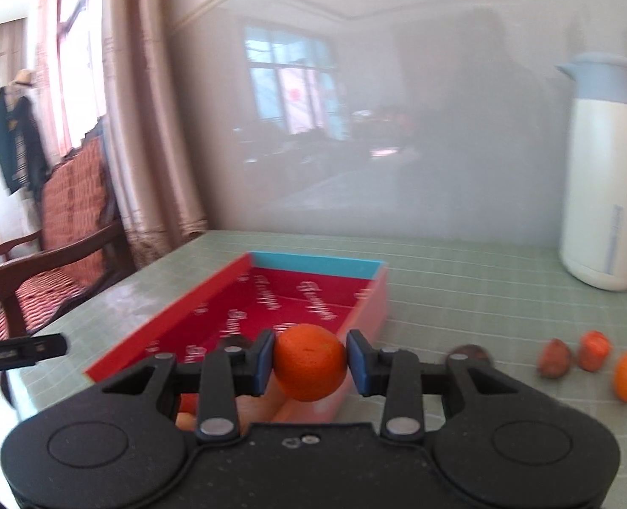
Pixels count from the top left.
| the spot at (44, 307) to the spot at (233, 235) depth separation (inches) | 5.6 |
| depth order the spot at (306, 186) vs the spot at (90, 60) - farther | spot at (90, 60) |
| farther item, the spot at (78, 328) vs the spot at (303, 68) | spot at (303, 68) |
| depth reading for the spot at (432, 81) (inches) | 15.3 |
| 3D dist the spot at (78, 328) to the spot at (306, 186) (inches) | 18.3 |
